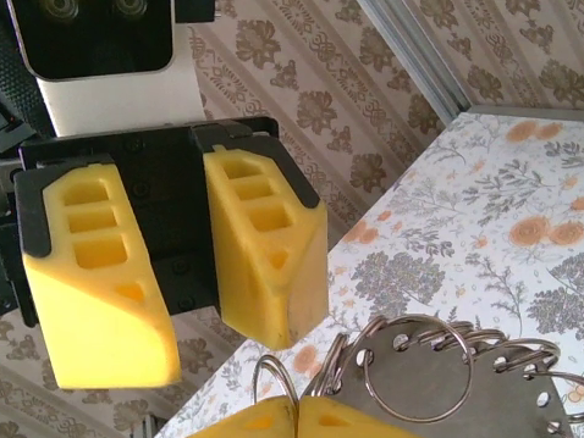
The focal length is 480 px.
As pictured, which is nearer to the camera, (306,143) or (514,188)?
(514,188)

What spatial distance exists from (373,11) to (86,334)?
732 millimetres

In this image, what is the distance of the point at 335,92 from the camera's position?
0.752 meters

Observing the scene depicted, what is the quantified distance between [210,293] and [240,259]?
0.057 metres

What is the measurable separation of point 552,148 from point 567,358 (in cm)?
27.9

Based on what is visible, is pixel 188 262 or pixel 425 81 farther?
pixel 425 81

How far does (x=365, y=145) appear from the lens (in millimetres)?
792

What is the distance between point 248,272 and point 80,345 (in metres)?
0.042

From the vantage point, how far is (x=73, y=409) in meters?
0.742

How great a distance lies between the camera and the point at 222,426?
0.250ft

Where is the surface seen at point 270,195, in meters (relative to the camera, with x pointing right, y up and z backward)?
(-0.006, 0.006, -0.136)

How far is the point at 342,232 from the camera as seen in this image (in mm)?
818

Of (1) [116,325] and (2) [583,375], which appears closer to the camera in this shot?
(1) [116,325]

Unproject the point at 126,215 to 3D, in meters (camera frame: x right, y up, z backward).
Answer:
(-0.041, 0.001, -0.117)

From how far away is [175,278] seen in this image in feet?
0.554

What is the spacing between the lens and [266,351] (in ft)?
2.208

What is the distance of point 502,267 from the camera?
491 mm
